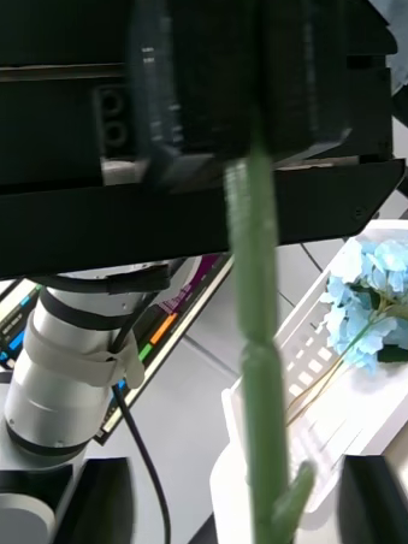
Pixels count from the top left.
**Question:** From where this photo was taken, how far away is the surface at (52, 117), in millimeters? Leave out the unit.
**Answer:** 100

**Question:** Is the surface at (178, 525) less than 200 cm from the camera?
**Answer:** no

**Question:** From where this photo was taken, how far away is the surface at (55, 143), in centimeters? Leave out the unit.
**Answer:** 10.1

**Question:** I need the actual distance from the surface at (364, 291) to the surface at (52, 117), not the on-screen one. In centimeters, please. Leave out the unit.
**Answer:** 57.7

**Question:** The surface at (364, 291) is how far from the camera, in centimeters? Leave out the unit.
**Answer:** 61.9

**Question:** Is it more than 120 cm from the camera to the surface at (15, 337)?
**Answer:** yes

